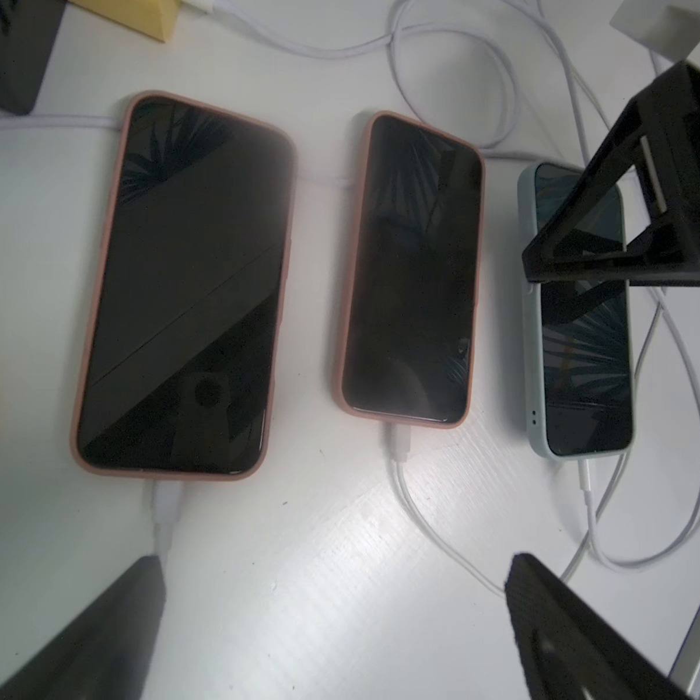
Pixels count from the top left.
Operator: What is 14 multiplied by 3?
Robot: 42
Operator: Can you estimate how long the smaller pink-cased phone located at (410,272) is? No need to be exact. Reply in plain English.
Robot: About 150 millimetres.
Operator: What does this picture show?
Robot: It shows three phones in cases lying on a white surface with cables plugged into them, seen from a gripper's camera.
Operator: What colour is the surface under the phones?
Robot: White
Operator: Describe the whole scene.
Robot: Three phones with dark screens lie side by side on a white surface, each with a white cable plugged into its bottom end. Two have pink cases and the one on the right has a pale blue-green case. More cables loop around behind them, and black gripper parts show at the edges of the view.
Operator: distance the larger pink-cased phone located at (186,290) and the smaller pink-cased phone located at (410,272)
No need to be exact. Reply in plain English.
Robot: ~108 millimetres
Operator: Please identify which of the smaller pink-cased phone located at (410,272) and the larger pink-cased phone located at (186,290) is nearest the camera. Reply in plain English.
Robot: That's the larger pink-cased phone.
